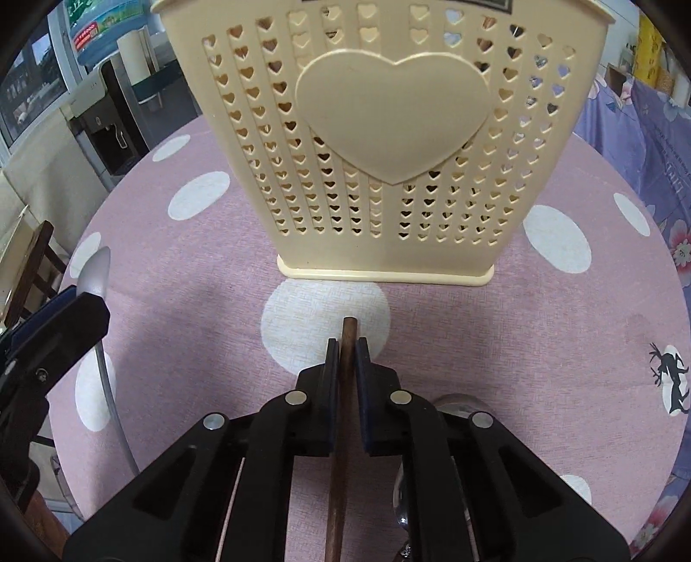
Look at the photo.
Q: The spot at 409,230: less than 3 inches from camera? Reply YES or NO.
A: NO
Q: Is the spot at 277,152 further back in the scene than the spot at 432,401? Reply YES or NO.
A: NO
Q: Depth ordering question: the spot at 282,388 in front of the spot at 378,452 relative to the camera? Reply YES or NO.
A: NO
